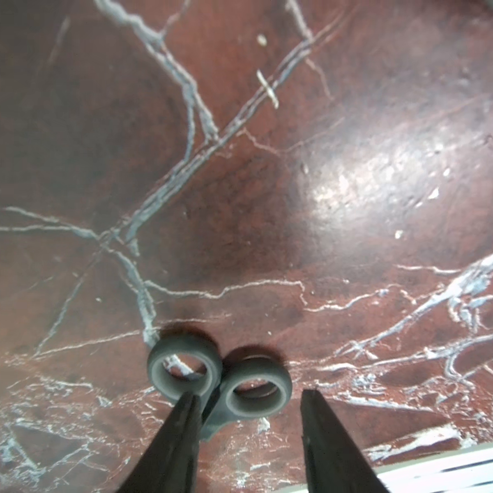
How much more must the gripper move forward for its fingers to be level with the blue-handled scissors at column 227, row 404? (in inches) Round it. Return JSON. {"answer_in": 1}
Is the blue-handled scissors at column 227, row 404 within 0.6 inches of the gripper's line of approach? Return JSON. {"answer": false}
